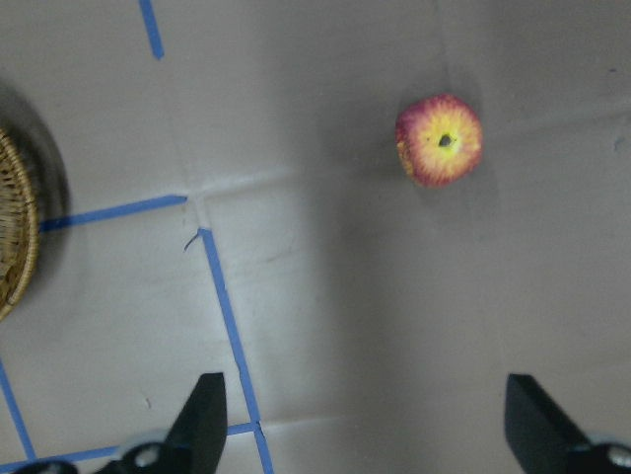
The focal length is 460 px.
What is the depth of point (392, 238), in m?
0.410
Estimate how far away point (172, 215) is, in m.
0.411
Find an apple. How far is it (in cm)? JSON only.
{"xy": [439, 128], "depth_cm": 33.0}
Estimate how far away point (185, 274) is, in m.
0.420
